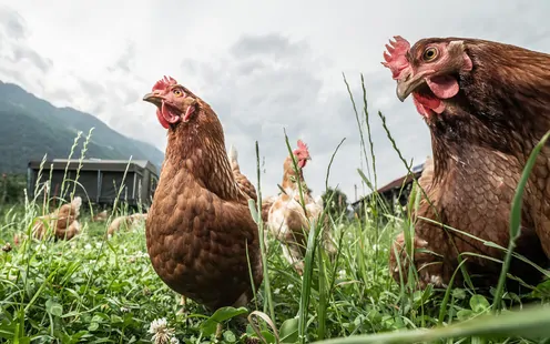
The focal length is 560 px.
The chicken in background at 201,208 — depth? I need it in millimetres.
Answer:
approximately 799 mm
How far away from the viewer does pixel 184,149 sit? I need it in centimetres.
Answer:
approximately 86.4 cm
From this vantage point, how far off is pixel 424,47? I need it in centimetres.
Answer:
approximately 69.3 cm
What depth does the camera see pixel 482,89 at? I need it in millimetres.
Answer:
approximately 631 mm
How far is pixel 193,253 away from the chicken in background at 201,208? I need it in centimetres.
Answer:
approximately 6.6 cm
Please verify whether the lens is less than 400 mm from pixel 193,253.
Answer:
no
